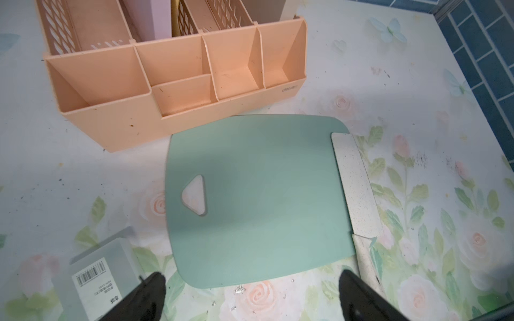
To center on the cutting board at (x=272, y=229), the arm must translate right.
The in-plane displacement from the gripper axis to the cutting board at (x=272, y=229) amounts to 2.9 centimeters to the right and 11.7 centimeters down.
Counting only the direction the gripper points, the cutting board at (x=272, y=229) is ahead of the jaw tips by 14.2 centimeters.
